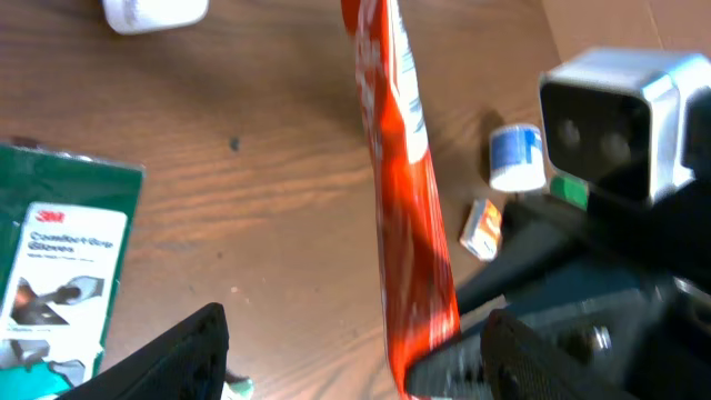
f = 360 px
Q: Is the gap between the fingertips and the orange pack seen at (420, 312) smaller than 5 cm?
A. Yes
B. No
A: A. Yes
